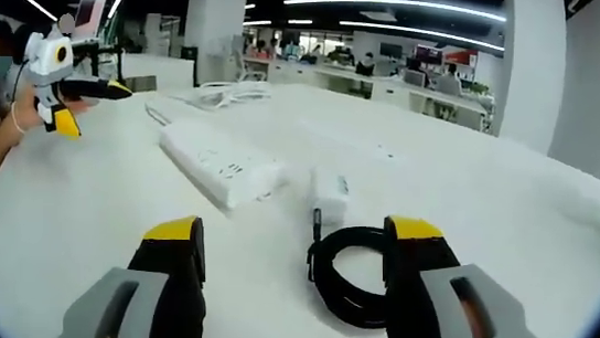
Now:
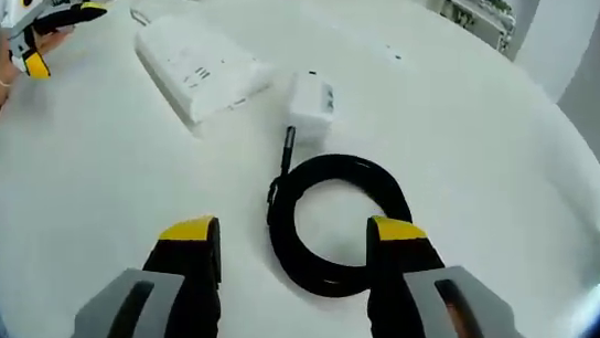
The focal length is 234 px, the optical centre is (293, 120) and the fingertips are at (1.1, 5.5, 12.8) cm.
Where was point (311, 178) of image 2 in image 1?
[340, 244]
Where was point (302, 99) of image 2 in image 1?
[323, 186]
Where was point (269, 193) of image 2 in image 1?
[308, 257]
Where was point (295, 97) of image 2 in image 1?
[317, 184]
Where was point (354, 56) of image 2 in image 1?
[354, 158]
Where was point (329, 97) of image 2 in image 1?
[344, 184]
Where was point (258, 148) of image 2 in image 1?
[288, 230]
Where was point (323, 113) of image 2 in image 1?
[341, 195]
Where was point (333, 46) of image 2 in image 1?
[335, 151]
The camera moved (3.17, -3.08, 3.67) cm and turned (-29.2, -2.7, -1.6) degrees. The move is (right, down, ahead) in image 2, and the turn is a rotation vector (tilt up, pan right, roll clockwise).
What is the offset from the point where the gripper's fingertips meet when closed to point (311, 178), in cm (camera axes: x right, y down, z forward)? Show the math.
In image 1: (340, 244)
Lens distortion: too large to triangulate
Depth ~ 14.9 cm
Right of the camera = (x - centre x) * depth / focal length = (311 - 293) * 14.9 / 234 = 1.1 cm
Down from the camera = (y - centre y) * depth / focal length = (178 - 120) * 14.9 / 234 = 3.7 cm
Offset = (right, down, depth) - fingertips = (1.1, 3.7, 14.9) - (1.1, 5.5, 12.8) = (0.0, -1.8, 2.1) cm
Between the fingers? no
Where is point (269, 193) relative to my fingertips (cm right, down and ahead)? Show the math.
In image 1: (308, 257)
Lens distortion: too large to triangulate
Depth ~ 13.8 cm
Right of the camera ~ -1.5 cm
Down from the camera ~ 4.5 cm
Offset = (right, down, depth) - fingertips = (-1.5, 4.5, 13.8) - (1.1, 5.5, 12.8) = (-2.6, -1.0, 1.0) cm
Between the fingers? maybe
